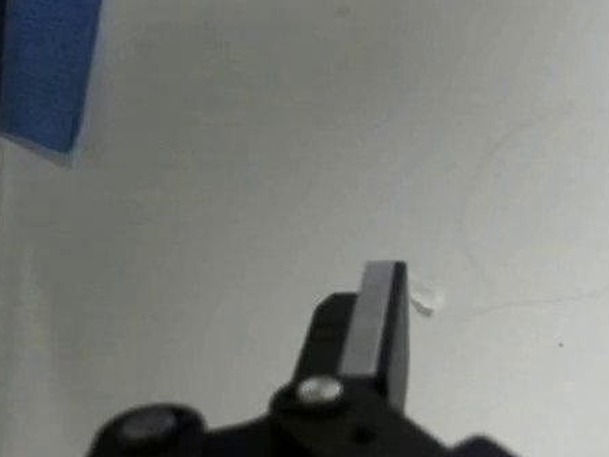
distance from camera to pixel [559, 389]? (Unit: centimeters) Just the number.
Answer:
42.3
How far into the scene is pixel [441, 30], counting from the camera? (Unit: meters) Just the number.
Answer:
0.372
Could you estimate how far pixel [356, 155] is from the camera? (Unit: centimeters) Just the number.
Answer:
40.4
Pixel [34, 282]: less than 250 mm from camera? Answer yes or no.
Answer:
no
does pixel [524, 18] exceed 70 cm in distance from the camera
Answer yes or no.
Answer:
no
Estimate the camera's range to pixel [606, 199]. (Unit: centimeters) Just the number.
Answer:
38.1
